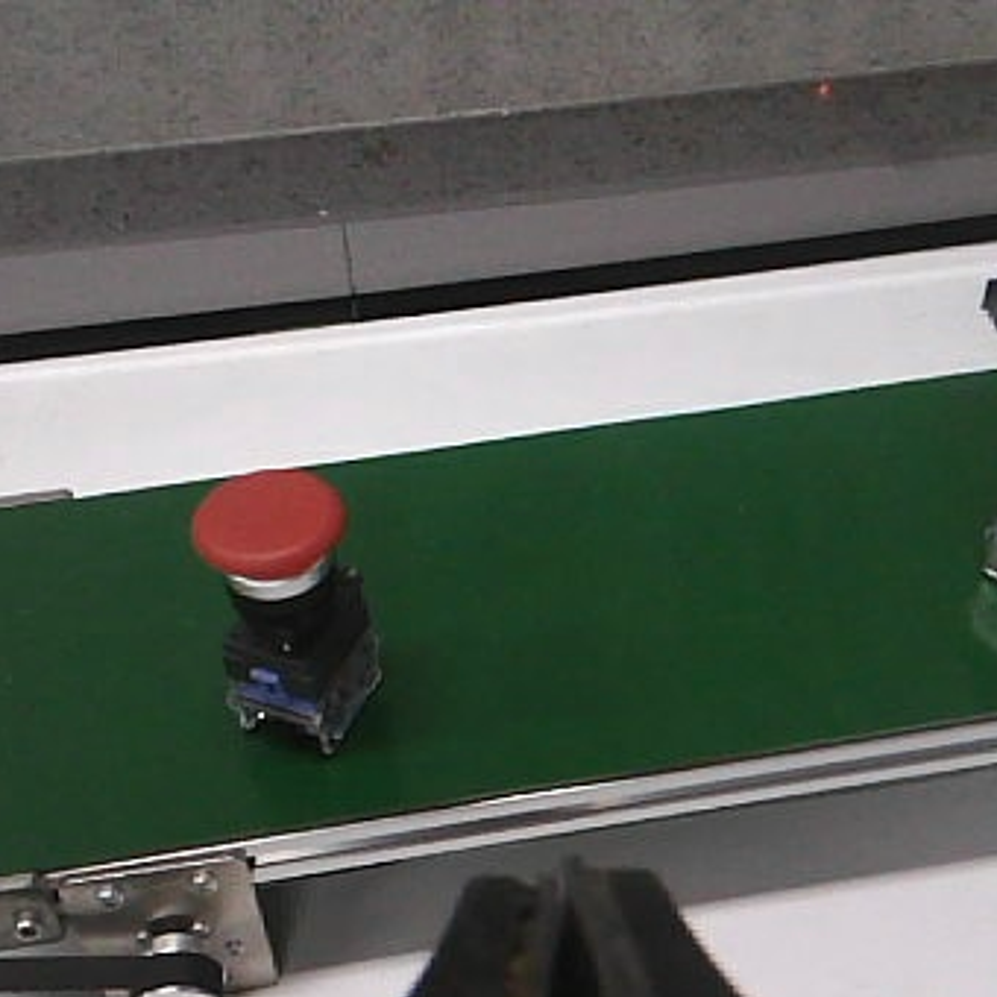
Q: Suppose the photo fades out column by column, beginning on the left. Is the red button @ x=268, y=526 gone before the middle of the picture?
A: yes
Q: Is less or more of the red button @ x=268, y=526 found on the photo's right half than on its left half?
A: less
